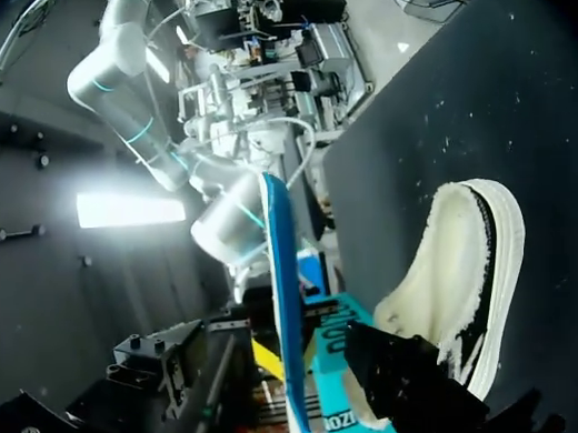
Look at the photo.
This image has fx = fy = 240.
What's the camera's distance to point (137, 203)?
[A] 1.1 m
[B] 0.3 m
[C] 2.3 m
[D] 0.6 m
[C] 2.3 m

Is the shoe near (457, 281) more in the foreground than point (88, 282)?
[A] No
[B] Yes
[B] Yes

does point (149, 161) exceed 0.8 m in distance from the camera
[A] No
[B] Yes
[A] No

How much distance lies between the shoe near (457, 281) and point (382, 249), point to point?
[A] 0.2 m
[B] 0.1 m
[A] 0.2 m

